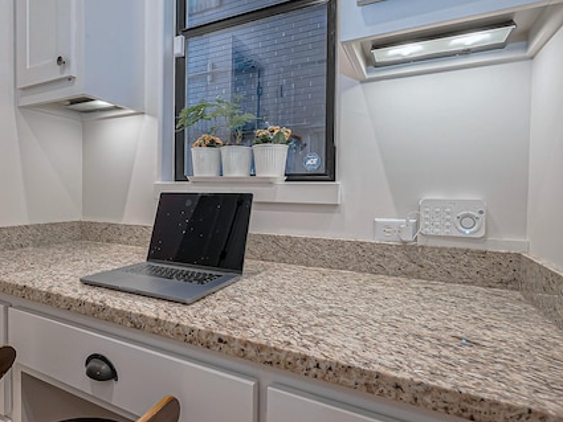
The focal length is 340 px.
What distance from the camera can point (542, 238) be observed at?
942 mm

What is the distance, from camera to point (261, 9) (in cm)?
143

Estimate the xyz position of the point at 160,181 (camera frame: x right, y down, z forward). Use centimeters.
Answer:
(-56, -14, 148)

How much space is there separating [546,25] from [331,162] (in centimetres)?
66

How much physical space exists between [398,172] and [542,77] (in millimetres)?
417

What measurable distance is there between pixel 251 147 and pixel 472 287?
87cm

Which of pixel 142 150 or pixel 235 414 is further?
pixel 142 150

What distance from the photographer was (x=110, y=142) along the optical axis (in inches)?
61.7

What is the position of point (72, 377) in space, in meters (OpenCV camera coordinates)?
(-0.52, 0.41, 0.78)

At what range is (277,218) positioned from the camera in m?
1.30

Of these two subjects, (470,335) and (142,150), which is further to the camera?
(142,150)

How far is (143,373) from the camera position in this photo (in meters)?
0.70

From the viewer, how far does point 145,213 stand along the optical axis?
1523 mm

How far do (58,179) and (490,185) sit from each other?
1760 millimetres

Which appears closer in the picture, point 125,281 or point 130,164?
point 125,281

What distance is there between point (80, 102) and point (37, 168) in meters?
0.37

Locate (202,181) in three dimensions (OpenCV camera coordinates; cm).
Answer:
(-35, -13, 139)

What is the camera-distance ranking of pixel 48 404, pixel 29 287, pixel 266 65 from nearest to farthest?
pixel 29 287 → pixel 48 404 → pixel 266 65

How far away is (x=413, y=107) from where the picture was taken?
112 centimetres

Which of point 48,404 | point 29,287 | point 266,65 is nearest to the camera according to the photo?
point 29,287

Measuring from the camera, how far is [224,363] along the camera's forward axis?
2.15ft

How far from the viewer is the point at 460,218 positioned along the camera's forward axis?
108 cm

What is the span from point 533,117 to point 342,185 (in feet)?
1.79
